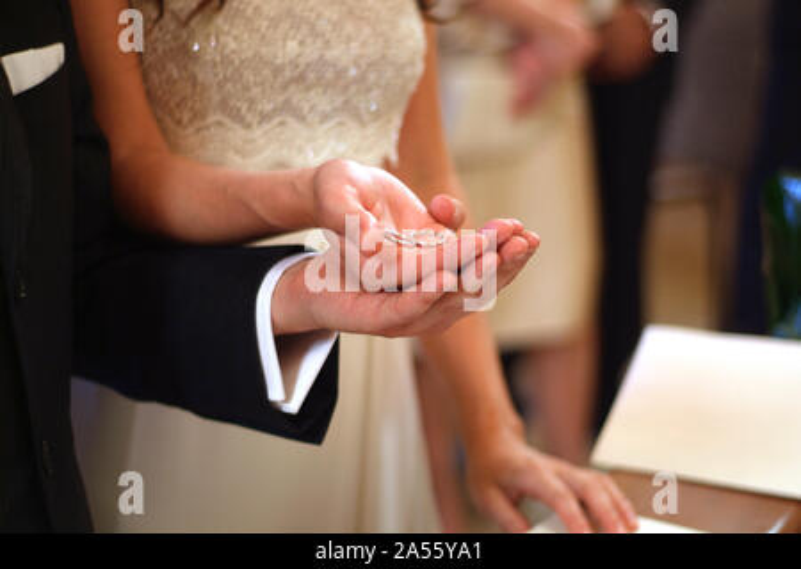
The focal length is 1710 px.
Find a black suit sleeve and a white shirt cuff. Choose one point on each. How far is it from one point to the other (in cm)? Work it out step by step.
Black suit sleeve: at (189, 336), depth ≈ 130.4 cm
White shirt cuff: at (294, 347), depth ≈ 129.8 cm
Difference across the image ≈ 8.1 cm
Depth difference = 130.4 − 129.8 = 0.6 cm
Total distance = √(difference across the image² + depth difference²) = √(8.1² + 0.6²) = 8.1 cm
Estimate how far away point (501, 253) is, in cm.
114.8
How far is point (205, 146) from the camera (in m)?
1.471
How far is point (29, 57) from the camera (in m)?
1.200
